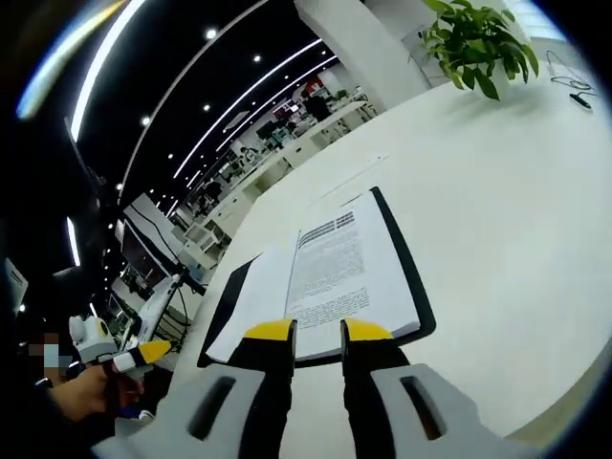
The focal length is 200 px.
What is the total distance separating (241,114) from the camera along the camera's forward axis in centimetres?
517.9

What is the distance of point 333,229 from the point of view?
37.9cm

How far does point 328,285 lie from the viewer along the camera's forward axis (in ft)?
0.915

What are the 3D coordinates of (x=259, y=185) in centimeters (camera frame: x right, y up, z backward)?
(-87.7, 79.6, -311.5)

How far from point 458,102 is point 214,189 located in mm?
5163

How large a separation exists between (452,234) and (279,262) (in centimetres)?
33.3

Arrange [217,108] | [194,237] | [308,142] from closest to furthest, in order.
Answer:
[308,142] < [194,237] < [217,108]

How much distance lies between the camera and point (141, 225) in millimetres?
3308

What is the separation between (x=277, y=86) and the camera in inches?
201.50

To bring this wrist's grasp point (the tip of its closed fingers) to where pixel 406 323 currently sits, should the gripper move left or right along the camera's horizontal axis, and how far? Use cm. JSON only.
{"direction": "right", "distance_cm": 8.6}

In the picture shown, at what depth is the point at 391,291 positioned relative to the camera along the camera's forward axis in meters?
0.207

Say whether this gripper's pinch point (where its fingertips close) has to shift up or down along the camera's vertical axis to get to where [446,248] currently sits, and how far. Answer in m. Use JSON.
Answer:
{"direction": "up", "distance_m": 0.045}

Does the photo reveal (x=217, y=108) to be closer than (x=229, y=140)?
Yes

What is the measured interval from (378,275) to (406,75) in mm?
2937

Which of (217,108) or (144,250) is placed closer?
(144,250)

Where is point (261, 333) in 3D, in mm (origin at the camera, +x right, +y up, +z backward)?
(-25, -48, -87)

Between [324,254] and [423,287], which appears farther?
[324,254]

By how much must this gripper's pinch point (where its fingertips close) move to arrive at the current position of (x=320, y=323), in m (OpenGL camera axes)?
(0.005, -0.050, -0.110)

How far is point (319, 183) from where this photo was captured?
65.7cm

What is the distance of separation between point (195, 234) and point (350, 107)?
3100mm

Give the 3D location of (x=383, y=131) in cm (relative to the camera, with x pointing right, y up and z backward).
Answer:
(26.3, 38.8, -66.0)

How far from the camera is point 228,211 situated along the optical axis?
2.676 metres

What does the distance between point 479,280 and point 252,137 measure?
674.5cm

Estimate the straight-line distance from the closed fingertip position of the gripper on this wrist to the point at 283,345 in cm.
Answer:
5.4

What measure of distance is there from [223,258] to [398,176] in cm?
71.5

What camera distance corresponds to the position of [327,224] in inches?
15.92

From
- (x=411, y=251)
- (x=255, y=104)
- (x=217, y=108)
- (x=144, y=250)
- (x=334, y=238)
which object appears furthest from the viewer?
(x=255, y=104)
